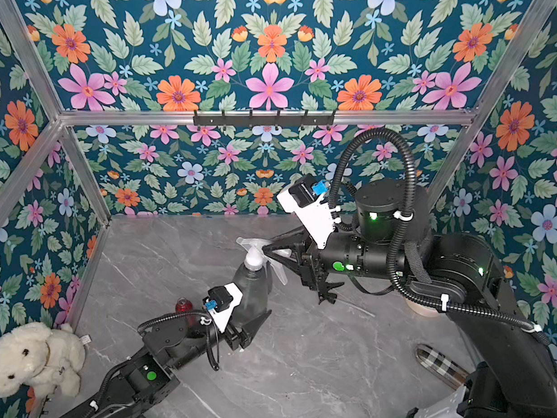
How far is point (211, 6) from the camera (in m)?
0.74
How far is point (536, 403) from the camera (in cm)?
38.1
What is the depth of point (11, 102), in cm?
79.8
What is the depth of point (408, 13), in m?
0.77
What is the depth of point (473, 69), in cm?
86.4
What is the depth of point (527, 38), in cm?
78.4
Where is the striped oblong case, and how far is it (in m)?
(436, 363), 0.850 m
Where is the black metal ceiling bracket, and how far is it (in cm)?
(223, 120), 93.6 cm
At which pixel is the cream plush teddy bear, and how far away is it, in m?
(36, 358), 0.735 m
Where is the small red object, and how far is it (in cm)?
(183, 306), 87.1 cm
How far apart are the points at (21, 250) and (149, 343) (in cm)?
52.6
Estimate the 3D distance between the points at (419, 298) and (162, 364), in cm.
39.9
